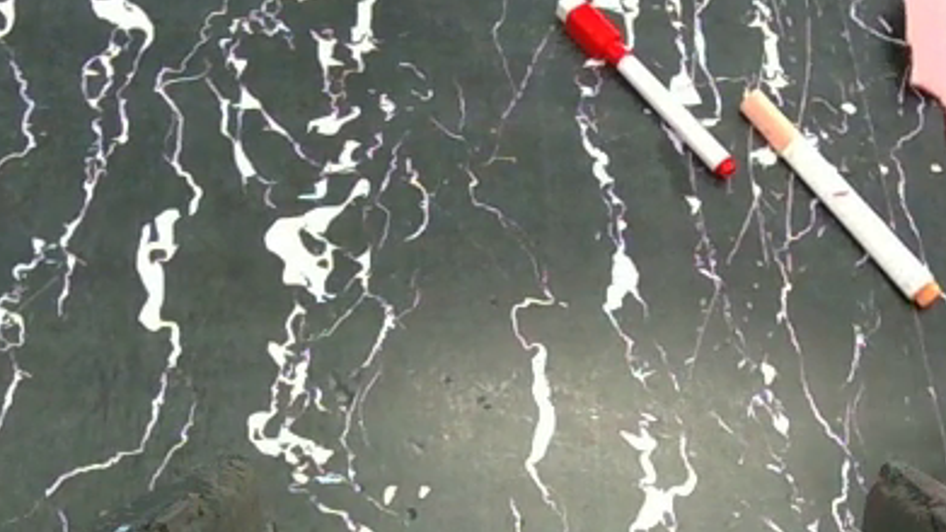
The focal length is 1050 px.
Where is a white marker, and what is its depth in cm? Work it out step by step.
Pixel: (591, 32)
Edge pixels: (560, 0), (733, 173)
Apparent span = sqrt((733 - 560)^2 + (173 - 0)^2) = 245 px
True span: about 11.3 cm
Distance from the camera = focal length * true span / apparent span = 1050 * 11.3 / 245 = 48.4 cm
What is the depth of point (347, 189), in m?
0.418
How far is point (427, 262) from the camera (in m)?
0.409
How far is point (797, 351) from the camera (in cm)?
42.0
